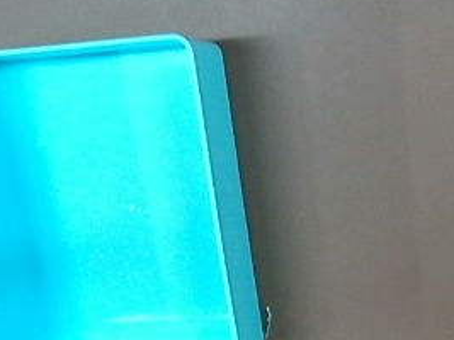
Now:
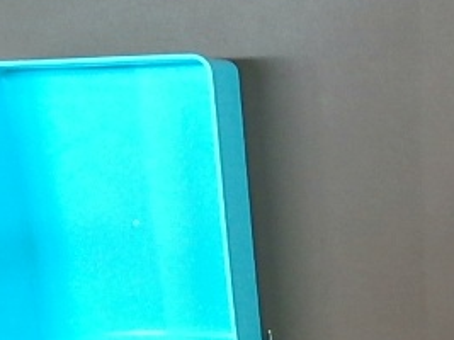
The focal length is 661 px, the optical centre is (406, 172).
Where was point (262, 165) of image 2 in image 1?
[251, 145]
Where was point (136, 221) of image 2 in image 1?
[131, 207]
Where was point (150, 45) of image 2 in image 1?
[134, 31]
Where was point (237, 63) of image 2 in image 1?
[220, 44]
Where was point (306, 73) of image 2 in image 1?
[290, 52]
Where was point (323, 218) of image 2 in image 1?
[314, 194]
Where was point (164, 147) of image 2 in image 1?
[153, 132]
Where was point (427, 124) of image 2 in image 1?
[412, 96]
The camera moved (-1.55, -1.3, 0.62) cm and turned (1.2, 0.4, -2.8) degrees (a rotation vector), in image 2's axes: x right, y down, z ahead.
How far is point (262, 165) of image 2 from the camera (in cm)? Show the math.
Same point in image 1: (251, 145)
Lens distortion: small
With the camera's turn undone = (251, 145) rotated by (-1.2, -0.4, 2.8) degrees = (247, 151)
Shift in x = 247 − 262 = -15 px
Pixels from centre = 247 − 406 = -159 px
Depth = (focal length × move right − pixels from centre × move ahead) ÷ shift = (661 × (-1.55) − (-159) × 0.62) ÷ (-15) = (-1024.55 − (-98.58)) ÷ (-15) = -925.97 ÷ (-15) = 61.7 cm
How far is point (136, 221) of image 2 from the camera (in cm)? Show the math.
Same point in image 1: (131, 207)
Lens distortion: small
With the camera's turn undone = (131, 207) rotated by (-1.2, -0.4, 2.8) degrees = (124, 207)
Shift in y = 207 − 221 = -14 px
Pixels from centre = 207 − 172 = 35 px
Depth = (focal length × move down − pixels from centre × move ahead) ÷ shift = (661 × (-1.3) − 35 × 0.62) ÷ (-14) = (-859.3 − 21.7) ÷ (-14) = -881 ÷ (-14) = 62.9 cm
